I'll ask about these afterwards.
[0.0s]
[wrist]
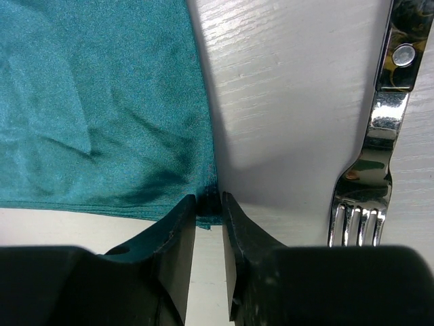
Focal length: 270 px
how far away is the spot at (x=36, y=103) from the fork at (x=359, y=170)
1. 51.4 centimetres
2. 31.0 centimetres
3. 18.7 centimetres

3

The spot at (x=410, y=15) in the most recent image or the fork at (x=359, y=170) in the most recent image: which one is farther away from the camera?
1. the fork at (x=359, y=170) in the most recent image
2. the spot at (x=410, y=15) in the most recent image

1

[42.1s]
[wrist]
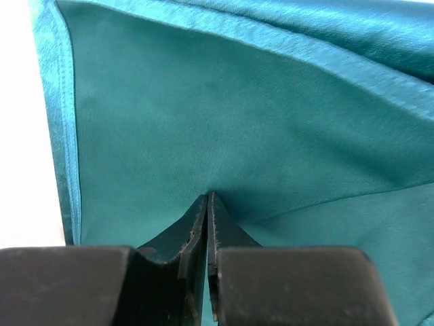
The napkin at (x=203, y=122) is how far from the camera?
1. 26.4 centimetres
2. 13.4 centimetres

2

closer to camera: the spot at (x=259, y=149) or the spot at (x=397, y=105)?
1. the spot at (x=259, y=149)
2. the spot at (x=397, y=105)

2

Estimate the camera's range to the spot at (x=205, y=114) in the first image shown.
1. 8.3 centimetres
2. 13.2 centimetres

2

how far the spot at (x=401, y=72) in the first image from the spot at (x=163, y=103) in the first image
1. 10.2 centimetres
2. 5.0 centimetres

1

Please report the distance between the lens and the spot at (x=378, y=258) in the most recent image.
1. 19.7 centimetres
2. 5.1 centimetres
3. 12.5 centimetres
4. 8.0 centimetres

3

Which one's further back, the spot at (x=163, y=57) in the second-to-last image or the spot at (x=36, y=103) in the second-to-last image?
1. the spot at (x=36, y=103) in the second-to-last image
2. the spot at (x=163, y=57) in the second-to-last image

1

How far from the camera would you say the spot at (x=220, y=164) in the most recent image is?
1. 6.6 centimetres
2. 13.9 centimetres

2

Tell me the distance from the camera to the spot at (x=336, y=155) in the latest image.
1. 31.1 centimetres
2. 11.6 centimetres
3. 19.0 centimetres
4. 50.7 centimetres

2

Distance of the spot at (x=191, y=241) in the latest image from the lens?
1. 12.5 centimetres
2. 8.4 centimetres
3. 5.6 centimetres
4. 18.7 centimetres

2

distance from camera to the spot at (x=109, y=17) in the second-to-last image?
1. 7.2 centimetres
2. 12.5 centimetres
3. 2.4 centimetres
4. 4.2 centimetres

2

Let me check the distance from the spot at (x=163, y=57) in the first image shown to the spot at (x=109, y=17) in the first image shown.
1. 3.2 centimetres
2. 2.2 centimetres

1

